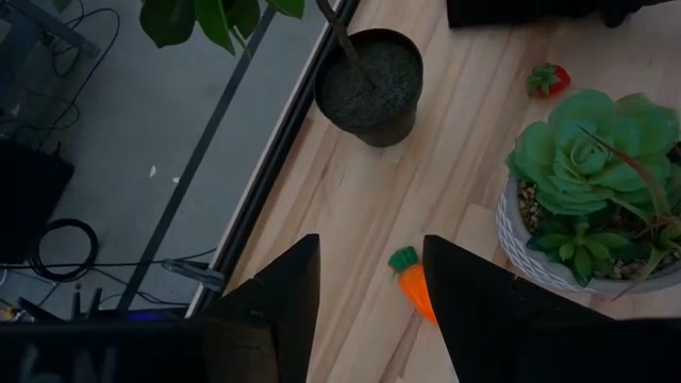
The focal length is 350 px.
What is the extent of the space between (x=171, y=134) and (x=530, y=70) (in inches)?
69.15

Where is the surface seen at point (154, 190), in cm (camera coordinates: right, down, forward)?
(-93.2, -1.9, 169.6)

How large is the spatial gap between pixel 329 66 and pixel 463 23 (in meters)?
0.196

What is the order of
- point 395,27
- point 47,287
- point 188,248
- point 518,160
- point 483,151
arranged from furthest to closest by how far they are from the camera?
point 47,287, point 188,248, point 395,27, point 483,151, point 518,160

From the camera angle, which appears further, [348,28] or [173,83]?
[173,83]

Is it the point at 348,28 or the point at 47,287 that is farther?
the point at 47,287

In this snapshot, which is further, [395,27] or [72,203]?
[72,203]

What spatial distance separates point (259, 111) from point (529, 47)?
54.15 inches

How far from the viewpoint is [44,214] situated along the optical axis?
1843mm

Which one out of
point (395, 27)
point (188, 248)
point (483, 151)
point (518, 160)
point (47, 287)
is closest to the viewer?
point (518, 160)

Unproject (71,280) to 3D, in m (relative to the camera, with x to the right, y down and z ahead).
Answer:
(-1.355, 0.427, 1.700)

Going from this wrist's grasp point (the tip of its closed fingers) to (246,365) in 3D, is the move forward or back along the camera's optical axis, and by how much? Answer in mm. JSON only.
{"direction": "back", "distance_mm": 63}

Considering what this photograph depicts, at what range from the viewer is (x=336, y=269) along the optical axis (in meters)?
0.415

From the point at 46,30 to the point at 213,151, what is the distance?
57.25 inches

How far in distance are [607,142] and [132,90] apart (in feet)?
7.462

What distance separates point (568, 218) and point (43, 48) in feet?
10.269

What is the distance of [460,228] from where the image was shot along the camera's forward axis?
38.2cm

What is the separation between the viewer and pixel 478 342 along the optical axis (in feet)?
0.240

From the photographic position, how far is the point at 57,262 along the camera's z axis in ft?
5.766

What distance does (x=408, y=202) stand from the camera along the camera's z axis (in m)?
0.409

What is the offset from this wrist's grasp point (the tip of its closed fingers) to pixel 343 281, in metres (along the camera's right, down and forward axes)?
(-0.010, 0.084, 0.299)

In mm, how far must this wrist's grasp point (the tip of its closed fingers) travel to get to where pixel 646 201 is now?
194

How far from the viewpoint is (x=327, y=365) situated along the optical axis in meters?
0.389

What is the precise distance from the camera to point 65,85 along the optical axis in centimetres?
216.4

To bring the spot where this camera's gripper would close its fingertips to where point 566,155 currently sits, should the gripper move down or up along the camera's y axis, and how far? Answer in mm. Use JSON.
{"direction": "up", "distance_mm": 46}

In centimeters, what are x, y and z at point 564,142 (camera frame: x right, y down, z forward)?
(15.3, -3.7, 23.6)

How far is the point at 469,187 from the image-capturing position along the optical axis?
0.390 m
